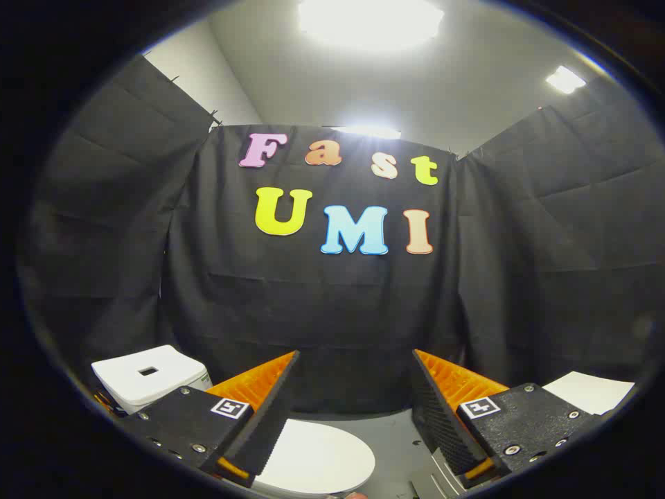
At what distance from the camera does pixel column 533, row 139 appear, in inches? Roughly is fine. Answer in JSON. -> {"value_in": 29}
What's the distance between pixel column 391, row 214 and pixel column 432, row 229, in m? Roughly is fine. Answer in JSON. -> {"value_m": 0.29}
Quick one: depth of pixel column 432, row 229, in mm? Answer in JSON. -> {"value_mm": 1342}
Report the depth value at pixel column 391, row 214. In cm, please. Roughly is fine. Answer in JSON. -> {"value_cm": 136}
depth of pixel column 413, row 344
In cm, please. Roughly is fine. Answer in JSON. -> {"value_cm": 115}
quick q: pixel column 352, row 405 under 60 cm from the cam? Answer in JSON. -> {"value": false}
